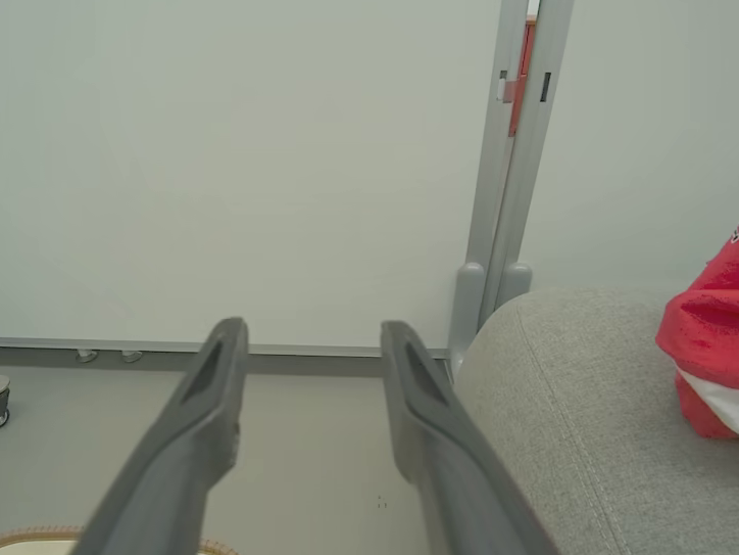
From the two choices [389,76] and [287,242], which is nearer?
[389,76]

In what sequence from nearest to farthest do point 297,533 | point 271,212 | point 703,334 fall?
point 703,334 → point 297,533 → point 271,212

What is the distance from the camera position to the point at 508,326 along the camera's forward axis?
48.0 cm

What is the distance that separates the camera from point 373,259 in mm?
764

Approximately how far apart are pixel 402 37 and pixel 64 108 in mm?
458

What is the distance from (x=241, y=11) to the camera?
0.603 m

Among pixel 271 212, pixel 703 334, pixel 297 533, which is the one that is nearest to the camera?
pixel 703 334

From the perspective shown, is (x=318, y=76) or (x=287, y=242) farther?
(x=287, y=242)

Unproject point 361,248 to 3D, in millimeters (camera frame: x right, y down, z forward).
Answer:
(-12, -41, 755)

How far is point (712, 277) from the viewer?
283mm

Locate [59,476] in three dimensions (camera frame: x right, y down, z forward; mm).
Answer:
(-441, 287, 650)

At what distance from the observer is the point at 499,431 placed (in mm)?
401

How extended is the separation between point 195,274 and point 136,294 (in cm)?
11.1

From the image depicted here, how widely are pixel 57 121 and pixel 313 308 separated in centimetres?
46.2

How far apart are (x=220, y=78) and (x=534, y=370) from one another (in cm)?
51.2

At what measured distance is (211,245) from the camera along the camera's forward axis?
29.22 inches

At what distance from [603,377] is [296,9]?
522 millimetres

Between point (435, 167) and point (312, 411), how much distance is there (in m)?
0.418

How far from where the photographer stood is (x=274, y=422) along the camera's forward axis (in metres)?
0.773

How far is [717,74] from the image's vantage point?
2.187 feet

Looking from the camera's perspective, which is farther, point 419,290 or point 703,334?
point 419,290

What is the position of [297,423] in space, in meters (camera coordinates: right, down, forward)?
(-0.112, 0.231, 0.772)

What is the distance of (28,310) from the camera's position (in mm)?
779
